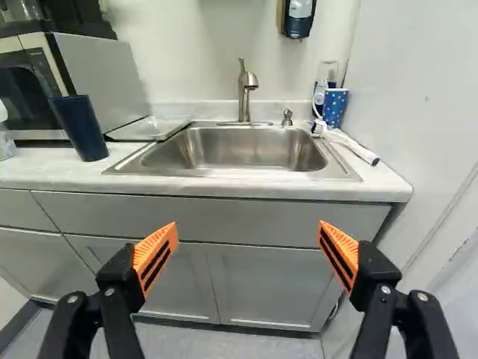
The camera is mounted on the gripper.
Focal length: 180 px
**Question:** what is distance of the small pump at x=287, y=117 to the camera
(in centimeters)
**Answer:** The small pump at x=287, y=117 sits about 78.1cm away.

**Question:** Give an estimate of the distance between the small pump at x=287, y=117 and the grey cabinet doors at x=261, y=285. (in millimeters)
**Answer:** Roughly 677mm.

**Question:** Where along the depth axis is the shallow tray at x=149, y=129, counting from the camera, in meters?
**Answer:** Looks like 0.777m.

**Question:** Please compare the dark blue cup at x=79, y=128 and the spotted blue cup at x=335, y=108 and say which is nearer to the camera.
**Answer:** The dark blue cup is closest.

